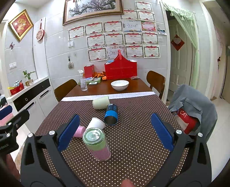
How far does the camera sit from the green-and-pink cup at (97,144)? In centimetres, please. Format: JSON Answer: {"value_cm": 20}
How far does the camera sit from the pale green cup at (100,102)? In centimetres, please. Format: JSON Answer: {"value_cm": 53}
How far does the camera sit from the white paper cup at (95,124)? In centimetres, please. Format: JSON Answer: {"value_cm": 36}
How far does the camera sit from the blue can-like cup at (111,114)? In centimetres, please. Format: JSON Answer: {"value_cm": 41}
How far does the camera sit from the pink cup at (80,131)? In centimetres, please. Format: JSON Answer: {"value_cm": 33}
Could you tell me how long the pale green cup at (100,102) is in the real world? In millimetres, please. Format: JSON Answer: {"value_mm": 109}
